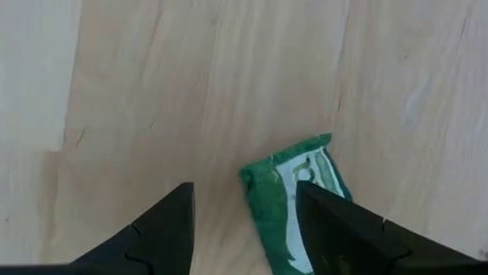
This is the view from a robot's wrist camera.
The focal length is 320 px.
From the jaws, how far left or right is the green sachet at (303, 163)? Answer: Roughly 2.0 cm to the right for the green sachet at (303, 163).
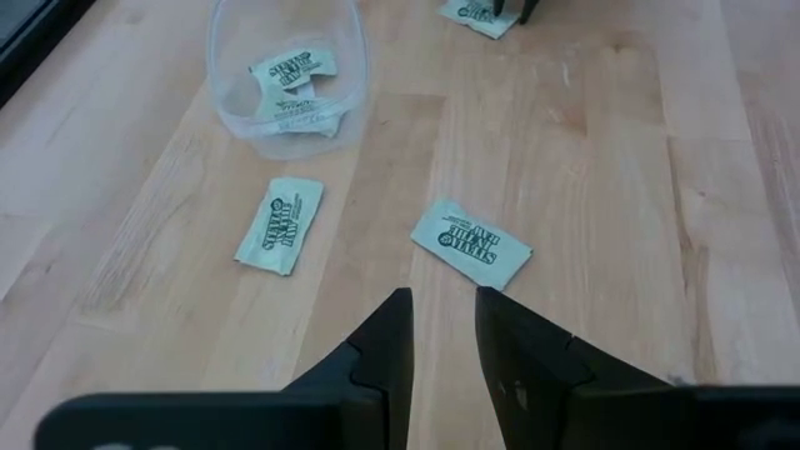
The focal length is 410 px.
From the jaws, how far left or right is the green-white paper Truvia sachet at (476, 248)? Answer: Roughly 2.9 cm to the right for the green-white paper Truvia sachet at (476, 248).
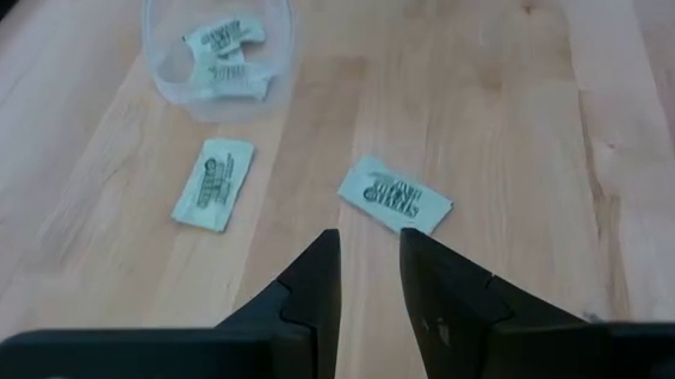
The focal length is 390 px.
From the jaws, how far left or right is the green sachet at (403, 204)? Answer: Roughly 3.1 cm to the right for the green sachet at (403, 204).
